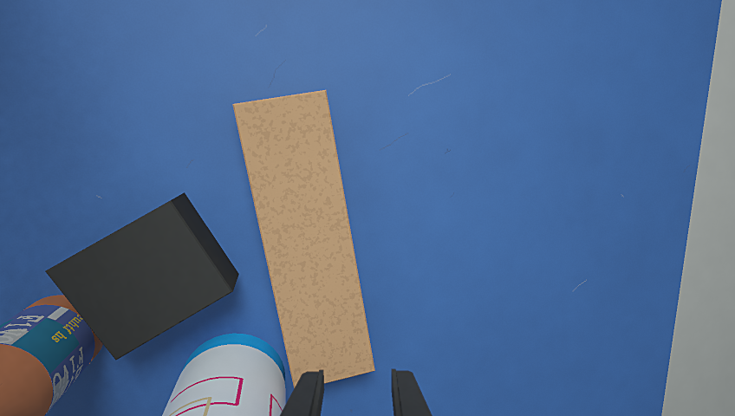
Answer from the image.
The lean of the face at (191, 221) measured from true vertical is 0°.
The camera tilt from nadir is 14°.
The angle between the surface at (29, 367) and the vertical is 0°.
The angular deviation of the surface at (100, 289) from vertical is 90°.
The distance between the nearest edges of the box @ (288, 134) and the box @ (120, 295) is 0.020 m.
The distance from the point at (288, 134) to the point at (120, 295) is 0.122 m.
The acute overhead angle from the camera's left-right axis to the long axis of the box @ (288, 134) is 81°.
